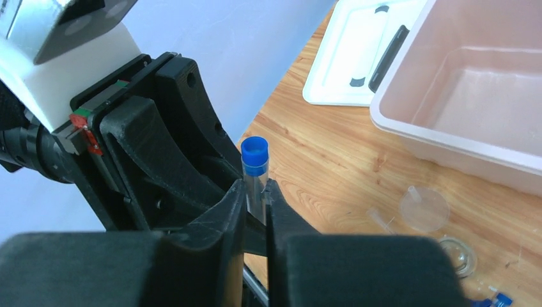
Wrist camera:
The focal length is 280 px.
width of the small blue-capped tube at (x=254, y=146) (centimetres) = 1.1
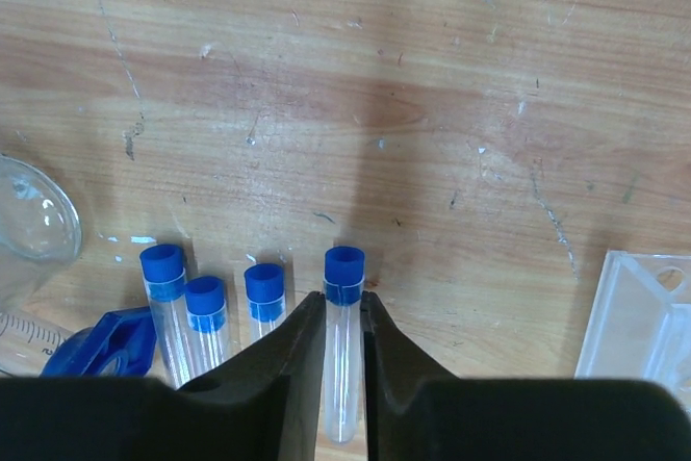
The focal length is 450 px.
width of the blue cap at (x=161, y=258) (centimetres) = 1.2
